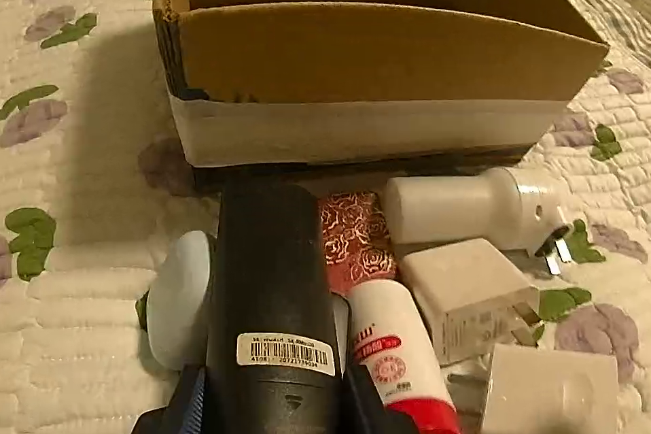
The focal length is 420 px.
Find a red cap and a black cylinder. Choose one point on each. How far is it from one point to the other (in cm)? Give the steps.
Red cap: at (433, 424), depth: about 11.0 cm
Black cylinder: at (274, 391), depth: about 10.1 cm
Difference in the image plane: about 4.9 cm
Depth difference = 11.0 - 10.1 = 0.9 cm
Total distance = sqrt(difference in the image plane^2 + depth difference^2) = sqrt(4.9^2 + 0.9^2) = 5.0 cm
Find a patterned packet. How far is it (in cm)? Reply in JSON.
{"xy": [355, 241], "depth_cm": 19.3}
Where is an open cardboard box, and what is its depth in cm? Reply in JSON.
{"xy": [359, 78], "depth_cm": 14.7}
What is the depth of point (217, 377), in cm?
10.9
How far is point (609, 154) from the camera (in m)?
0.232
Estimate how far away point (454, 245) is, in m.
0.182
